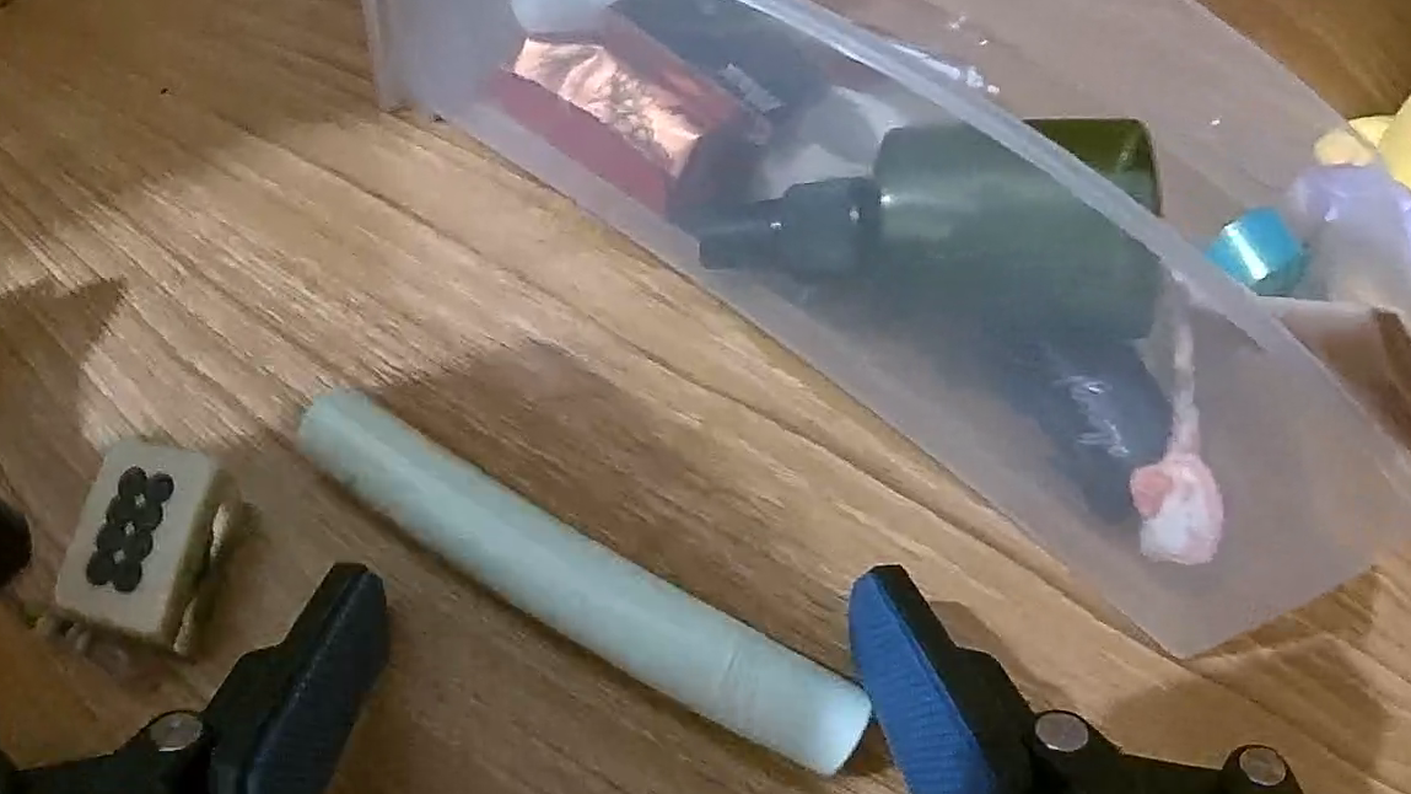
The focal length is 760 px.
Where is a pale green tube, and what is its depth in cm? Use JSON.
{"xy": [685, 648], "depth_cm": 11.0}
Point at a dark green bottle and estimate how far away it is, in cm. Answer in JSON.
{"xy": [951, 221], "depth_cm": 10.8}
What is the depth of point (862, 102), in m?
0.10
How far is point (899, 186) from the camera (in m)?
0.11
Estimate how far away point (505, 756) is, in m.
0.11
